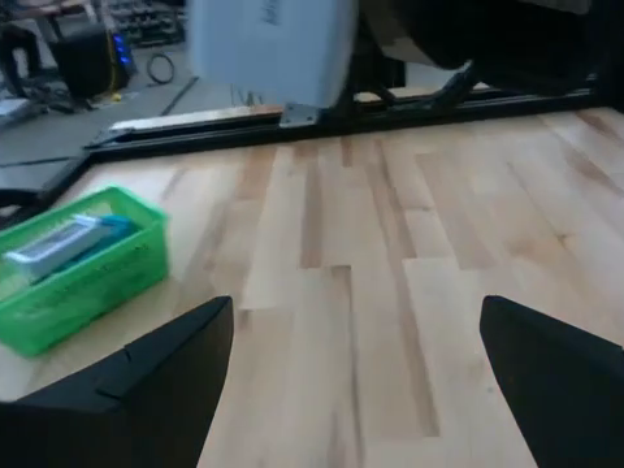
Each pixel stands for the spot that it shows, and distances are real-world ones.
Going straight from pixel (263, 299) to pixel (615, 111) covers 52 centimeters.
The camera is separated from pixel (111, 89) by 417 centimeters.
The distance between the camera and pixel (263, 299) comes out to 34 centimeters.
Pixel (615, 111) has a depth from the camera of 53 centimeters.
The distance from the camera to pixel (83, 273) is 32 centimeters.
For pixel (228, 268) versus pixel (189, 225), closer to the camera is pixel (228, 268).
